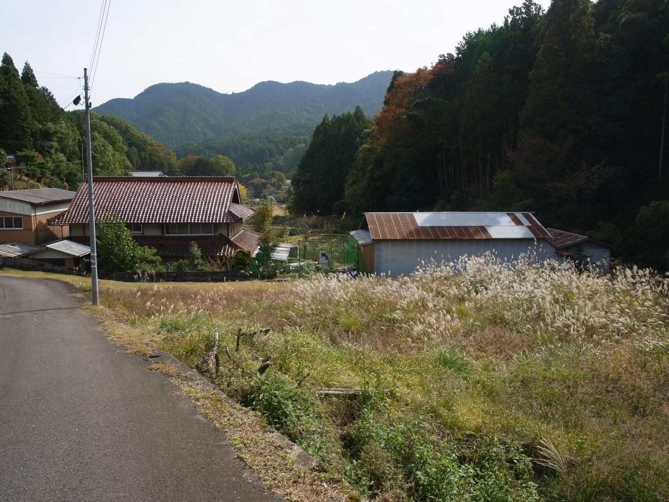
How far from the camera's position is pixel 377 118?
142ft

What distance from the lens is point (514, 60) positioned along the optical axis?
104 ft

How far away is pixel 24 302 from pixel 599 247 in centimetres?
2123

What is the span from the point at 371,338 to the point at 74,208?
23997mm

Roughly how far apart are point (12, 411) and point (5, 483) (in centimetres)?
159

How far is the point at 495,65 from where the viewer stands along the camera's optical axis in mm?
32531

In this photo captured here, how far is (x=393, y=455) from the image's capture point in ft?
15.2

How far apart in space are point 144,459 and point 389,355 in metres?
4.23

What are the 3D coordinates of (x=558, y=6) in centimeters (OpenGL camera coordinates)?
(1160, 1269, -2517)

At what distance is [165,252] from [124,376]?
68.0ft

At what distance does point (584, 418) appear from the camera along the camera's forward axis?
570 cm

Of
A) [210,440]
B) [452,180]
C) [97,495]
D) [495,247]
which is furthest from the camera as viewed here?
[452,180]

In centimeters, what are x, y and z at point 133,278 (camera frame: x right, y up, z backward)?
(-900, -125, -2177)

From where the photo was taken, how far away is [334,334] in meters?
9.18

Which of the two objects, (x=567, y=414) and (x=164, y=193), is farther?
(x=164, y=193)

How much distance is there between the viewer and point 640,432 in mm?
5391

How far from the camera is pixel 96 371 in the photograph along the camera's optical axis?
21.7 feet

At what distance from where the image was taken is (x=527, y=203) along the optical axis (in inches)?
1057

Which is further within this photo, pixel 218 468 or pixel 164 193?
pixel 164 193

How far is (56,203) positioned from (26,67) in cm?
4129

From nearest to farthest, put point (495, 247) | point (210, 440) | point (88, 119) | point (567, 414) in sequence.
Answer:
point (210, 440) → point (567, 414) → point (88, 119) → point (495, 247)

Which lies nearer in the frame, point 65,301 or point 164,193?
point 65,301

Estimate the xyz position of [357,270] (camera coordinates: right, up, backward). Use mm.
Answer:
(1088, -928, -23188)
